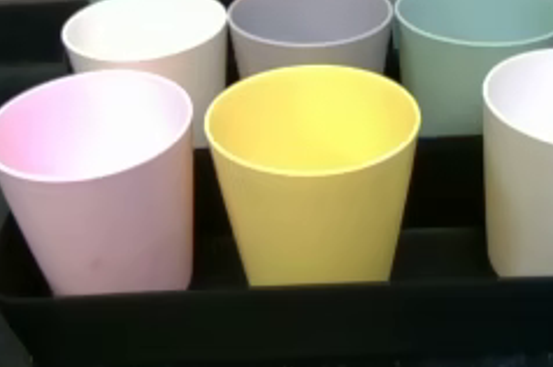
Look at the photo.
> To reach the pink cup near (89,135), does the black tray near (444,312) need to go left or right, judging by the image?
a: left
b: right
a: left
> Which direction, right or left, gets the yellow cup near (312,126) over to the black tray near (444,312)?
a: right
b: left
a: right
> Is the black tray near (444,312) down or up from the yellow cup near (312,126), going by the image?
a: up
b: down
b: down
> Is the measured width of the yellow cup near (312,126) below 100 mm?
a: No
b: Yes
b: Yes
